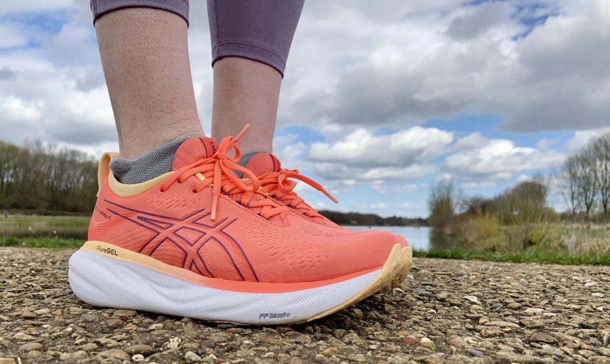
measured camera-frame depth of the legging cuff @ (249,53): 65 centimeters
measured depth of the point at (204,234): 50 centimeters
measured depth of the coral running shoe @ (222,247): 49 centimeters
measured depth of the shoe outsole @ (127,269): 51 centimeters
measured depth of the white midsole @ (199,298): 48 centimeters
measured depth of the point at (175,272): 49 centimeters
